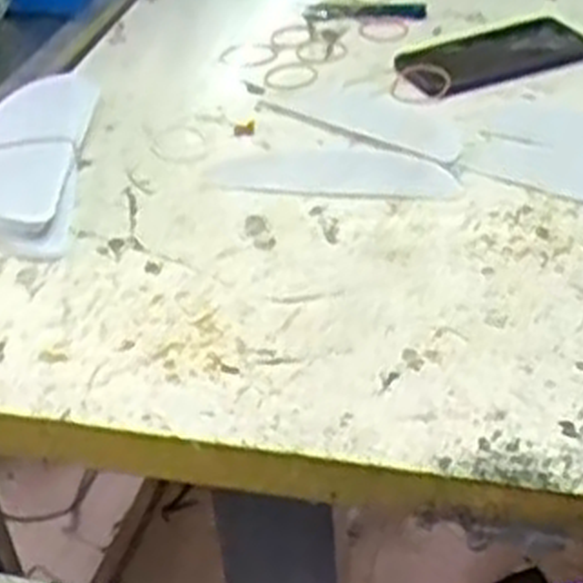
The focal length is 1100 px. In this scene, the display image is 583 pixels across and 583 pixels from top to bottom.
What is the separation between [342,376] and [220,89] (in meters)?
0.429

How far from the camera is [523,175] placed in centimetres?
84.9

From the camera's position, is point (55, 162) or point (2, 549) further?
point (2, 549)

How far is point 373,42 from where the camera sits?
3.509 ft

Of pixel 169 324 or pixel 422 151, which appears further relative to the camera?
pixel 422 151

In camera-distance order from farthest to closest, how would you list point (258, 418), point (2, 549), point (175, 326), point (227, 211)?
point (2, 549) > point (227, 211) > point (175, 326) > point (258, 418)

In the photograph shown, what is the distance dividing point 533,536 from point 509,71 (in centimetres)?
50.5

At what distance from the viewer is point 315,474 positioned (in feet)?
1.999

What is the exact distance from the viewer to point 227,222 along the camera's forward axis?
2.676 feet

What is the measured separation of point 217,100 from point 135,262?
25.2 centimetres

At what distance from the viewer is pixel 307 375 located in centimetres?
65.7

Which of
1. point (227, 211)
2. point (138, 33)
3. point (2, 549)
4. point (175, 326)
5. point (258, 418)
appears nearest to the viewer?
point (258, 418)

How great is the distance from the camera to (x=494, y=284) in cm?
73.2

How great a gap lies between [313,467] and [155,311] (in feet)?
0.581

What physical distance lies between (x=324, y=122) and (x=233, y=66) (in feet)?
0.507

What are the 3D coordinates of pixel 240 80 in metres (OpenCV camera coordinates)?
(-0.046, -0.191, 1.018)

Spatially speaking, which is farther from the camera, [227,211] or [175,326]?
[227,211]

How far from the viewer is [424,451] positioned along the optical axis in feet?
1.972

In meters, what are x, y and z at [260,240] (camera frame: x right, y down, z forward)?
(-0.022, -0.036, 0.797)

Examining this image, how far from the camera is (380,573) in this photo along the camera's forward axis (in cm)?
90.7

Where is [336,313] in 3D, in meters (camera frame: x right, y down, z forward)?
(0.029, 0.014, 0.710)

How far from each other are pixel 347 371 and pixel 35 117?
1.327ft

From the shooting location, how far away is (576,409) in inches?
24.46
